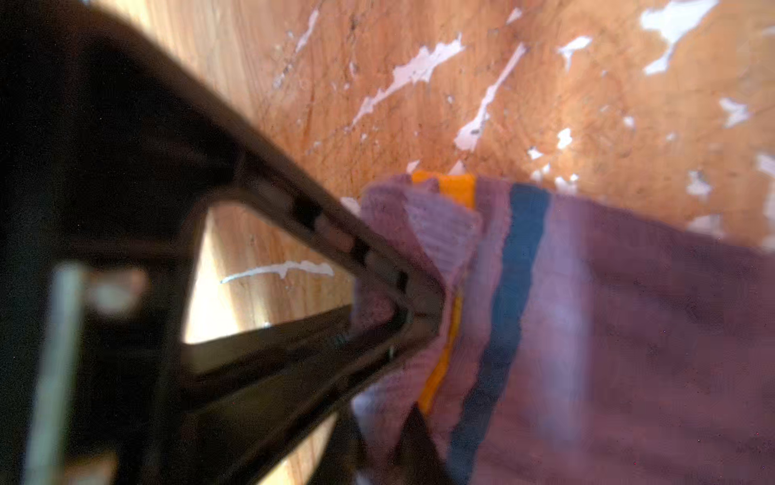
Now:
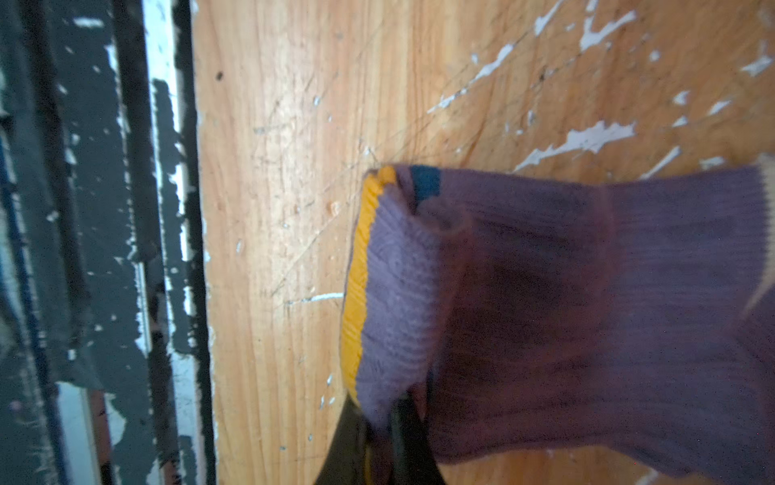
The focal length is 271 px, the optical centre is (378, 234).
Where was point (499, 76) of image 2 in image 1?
[314, 41]
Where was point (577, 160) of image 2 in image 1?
[411, 95]
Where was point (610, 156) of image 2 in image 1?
[445, 79]
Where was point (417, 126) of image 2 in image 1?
[262, 110]
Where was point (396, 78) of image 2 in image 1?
[237, 75]
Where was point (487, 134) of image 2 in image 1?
[319, 98]
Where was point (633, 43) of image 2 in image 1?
out of view
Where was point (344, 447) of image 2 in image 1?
on the gripper
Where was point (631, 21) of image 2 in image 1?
out of view
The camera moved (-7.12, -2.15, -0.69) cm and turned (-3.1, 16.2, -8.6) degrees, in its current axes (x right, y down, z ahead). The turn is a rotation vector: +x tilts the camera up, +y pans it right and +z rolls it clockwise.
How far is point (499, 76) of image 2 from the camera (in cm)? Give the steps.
Match in image 1: (314, 41)
Lens distortion: small, but non-square pixels can throw off triangulation
Depth by eye ≈ 8.2 cm
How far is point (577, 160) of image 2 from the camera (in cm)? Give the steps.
Match in image 1: (411, 95)
Lens distortion: small, but non-square pixels can throw off triangulation
Depth by eye ≈ 8.7 cm
